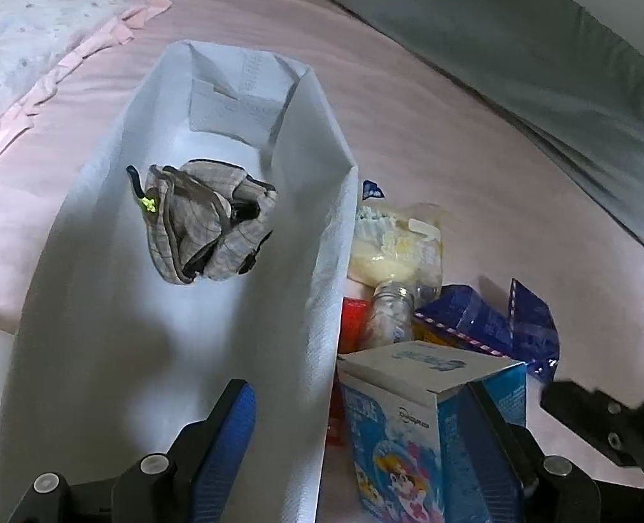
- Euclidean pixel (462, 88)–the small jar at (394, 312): 0.428 meters
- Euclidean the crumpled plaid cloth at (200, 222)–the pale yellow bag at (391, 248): 0.134 meters
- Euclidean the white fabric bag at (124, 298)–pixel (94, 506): 0.177 meters
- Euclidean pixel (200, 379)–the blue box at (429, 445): 0.138 meters
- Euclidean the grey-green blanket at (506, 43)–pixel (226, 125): 0.446 meters
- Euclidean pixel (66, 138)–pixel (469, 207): 0.388 meters
